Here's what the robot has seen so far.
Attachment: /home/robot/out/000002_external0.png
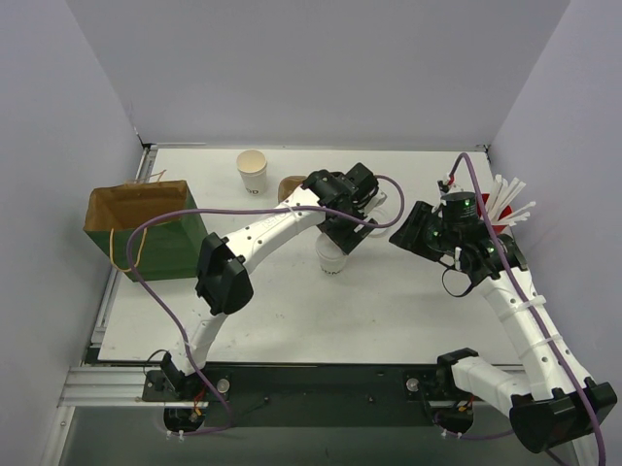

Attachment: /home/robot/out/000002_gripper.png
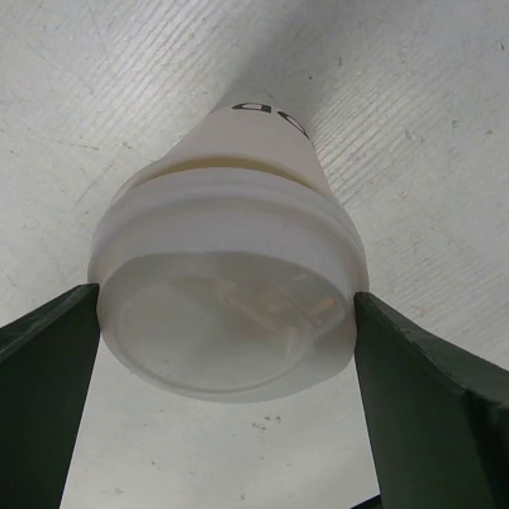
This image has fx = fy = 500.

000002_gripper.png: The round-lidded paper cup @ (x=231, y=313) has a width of 0.08 m.
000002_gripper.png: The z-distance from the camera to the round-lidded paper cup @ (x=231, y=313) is 0.14 m.
